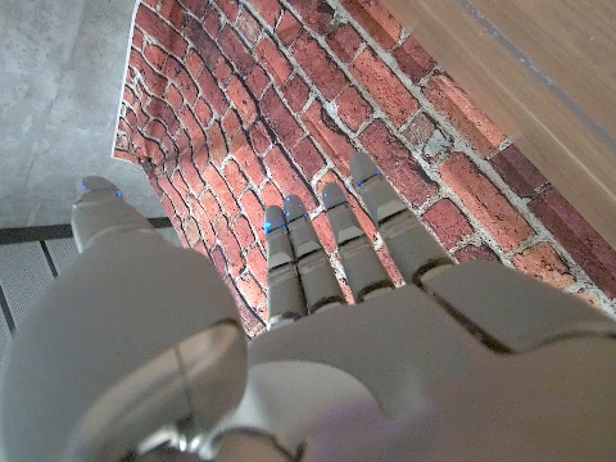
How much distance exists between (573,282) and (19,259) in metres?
1.820

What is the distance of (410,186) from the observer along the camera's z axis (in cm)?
60.1

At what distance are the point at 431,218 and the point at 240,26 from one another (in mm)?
715

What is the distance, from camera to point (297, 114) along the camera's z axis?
0.691 m

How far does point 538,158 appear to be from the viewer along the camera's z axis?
1.581 feet

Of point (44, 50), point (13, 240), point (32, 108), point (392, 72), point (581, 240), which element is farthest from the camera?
point (13, 240)

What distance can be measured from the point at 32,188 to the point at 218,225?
3.066 ft

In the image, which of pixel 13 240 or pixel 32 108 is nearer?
pixel 32 108

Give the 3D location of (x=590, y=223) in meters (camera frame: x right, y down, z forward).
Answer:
(0.446, -0.009, 0.493)

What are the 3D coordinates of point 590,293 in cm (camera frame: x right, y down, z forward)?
(45.6, 9.4, 50.2)

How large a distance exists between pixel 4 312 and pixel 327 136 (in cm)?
139.6

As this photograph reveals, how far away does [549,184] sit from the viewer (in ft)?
1.714

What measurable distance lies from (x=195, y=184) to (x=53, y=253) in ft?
3.141

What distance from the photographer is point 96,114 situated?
106.5 centimetres

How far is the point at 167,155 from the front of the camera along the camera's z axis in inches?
40.18

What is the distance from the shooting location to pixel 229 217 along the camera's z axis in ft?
2.703

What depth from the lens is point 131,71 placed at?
3.266 ft

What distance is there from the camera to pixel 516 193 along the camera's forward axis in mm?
537

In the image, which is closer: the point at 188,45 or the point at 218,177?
the point at 218,177

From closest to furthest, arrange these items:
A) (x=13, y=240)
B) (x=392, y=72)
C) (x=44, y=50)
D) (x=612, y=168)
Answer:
1. (x=612, y=168)
2. (x=392, y=72)
3. (x=44, y=50)
4. (x=13, y=240)

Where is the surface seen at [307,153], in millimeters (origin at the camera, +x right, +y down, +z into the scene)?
(-5, -167, 676)

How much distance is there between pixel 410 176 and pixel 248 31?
59.5cm

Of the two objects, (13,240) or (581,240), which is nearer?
(581,240)
